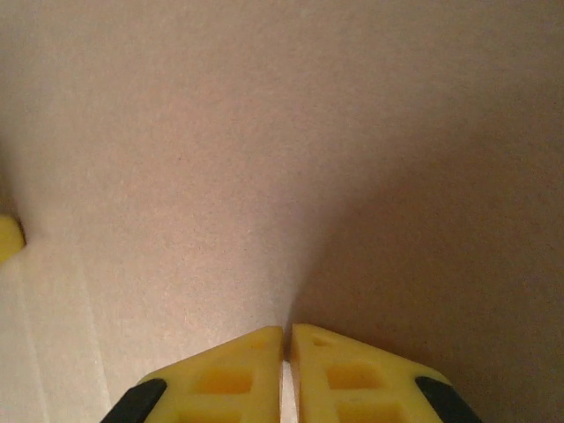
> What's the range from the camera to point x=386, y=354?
7.2 cm
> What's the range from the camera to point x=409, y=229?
7.9 cm
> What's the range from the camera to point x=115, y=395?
13.9 cm
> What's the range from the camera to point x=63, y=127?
13.8 cm
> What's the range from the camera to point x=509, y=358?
7.3 cm
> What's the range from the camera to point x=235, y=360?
7.1 cm
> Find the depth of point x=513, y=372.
7.2 cm
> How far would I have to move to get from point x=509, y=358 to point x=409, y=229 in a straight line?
3.4 cm
